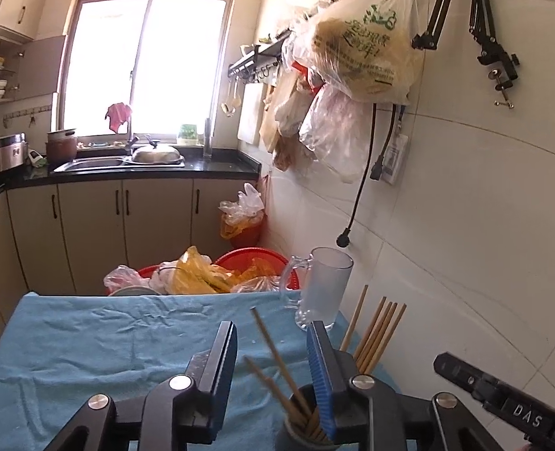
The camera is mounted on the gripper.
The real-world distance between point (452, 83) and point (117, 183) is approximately 138 cm.
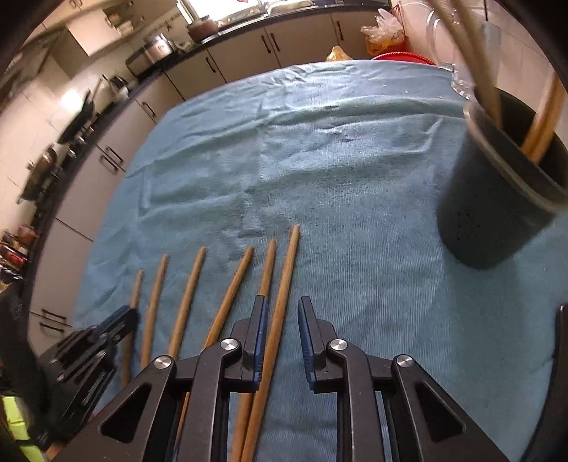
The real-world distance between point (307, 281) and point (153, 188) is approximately 25 cm.
